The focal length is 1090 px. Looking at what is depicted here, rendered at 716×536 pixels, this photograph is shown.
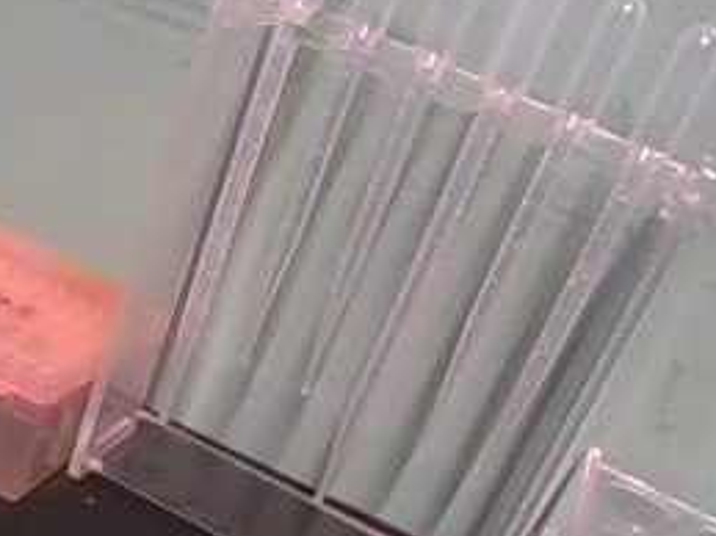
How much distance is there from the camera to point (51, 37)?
1.385 feet

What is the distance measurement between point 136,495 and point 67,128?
14.7 cm

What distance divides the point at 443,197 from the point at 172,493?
147 millimetres

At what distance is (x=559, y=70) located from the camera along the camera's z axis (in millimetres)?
373

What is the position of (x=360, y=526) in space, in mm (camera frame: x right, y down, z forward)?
(1, 102, 424)

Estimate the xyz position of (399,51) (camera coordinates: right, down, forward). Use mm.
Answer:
(13, -69, 358)

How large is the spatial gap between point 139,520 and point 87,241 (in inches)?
4.79

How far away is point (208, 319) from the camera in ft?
1.415

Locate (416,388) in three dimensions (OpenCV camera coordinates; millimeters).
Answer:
(22, 46, 417)

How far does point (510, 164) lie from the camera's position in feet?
1.254

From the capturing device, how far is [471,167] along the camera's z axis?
1.264 ft

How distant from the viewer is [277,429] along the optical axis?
43.7 centimetres

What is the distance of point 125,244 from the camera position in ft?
1.432

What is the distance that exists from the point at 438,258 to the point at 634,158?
8.5cm

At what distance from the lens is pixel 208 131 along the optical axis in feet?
1.359

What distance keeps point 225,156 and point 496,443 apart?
0.150m

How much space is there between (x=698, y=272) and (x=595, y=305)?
36 mm

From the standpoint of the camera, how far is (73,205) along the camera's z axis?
438 mm
